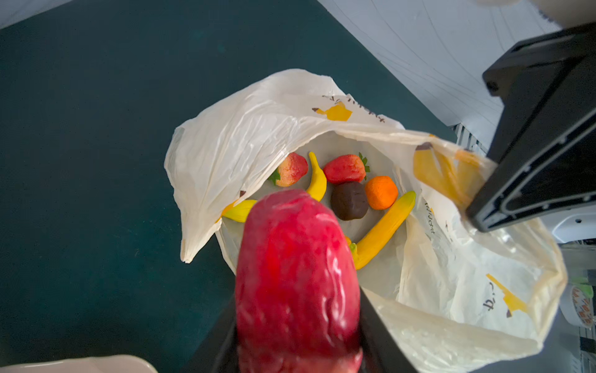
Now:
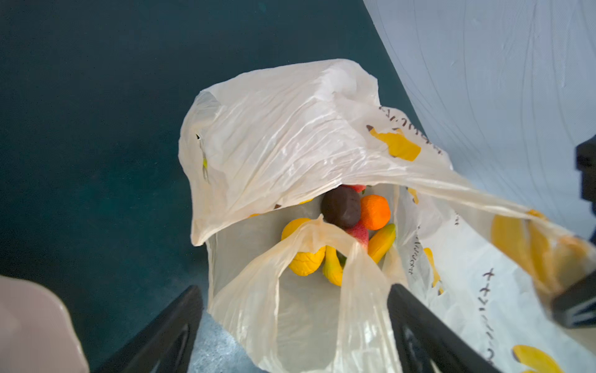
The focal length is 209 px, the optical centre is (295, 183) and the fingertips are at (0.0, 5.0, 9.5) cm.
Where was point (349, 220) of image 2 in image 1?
[359, 212]
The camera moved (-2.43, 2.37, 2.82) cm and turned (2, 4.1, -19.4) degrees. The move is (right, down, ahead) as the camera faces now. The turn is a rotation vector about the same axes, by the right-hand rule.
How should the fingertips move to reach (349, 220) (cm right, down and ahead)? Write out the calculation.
Match in image 1: (359, 212)
Lens distortion: small
With the camera's turn undone = (359, 212) rotated by (-2, -4.1, 19.4) degrees = (329, 236)
Disparity in x = 329 - 349 = -20 px
Pixels from centre = 329 - 295 = 34 px
Depth = (focal length × move right - pixels from centre × move ahead) / disparity = (209 × (-2.43) - 34 × 2.82) / (-20) = (-507.87 - 95.88) / (-20) = -603.75 / (-20) = 30.2 cm
Right of the camera ≈ 7.8 cm
Down from the camera ≈ 5.1 cm
Offset = (right, down, depth) - fingertips = (7.8, 5.1, 30.2) - (0.0, 5.0, 9.5) = (7.8, 0.1, 20.7) cm
Is that point where the fingertips would close? no
